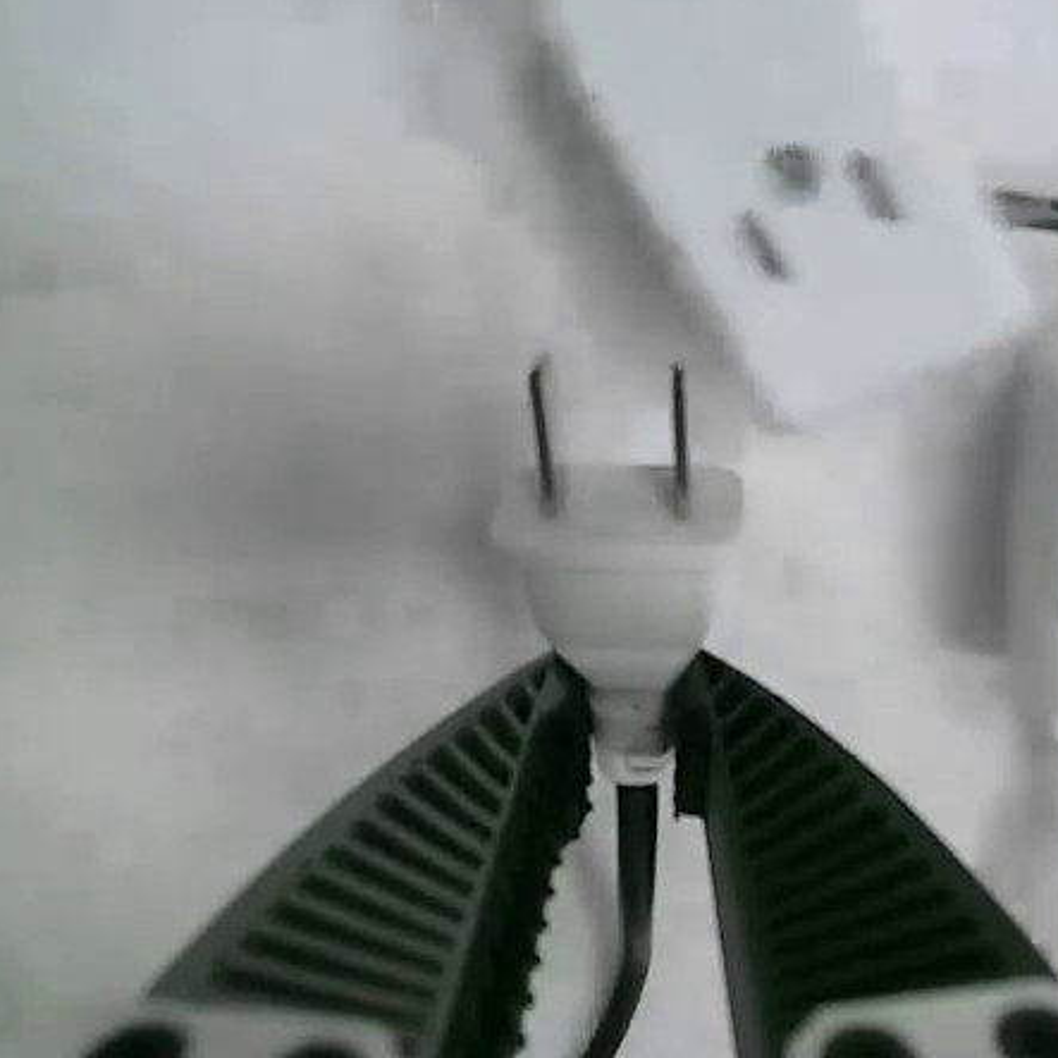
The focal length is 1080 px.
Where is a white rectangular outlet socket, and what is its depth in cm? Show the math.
Pixel: (837, 244)
Edges: (654, 223), (896, 91)
Span in the image = sqrt((896 - 654)^2 + (223 - 91)^2) = 276 px
Actual span ≈ 2.6 cm
Distance = focal length * actual span / span in the image = 1080 * 2.6 / 276 = 10.2 cm
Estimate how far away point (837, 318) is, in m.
0.115
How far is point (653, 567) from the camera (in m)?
0.119
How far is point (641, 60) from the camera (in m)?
0.102
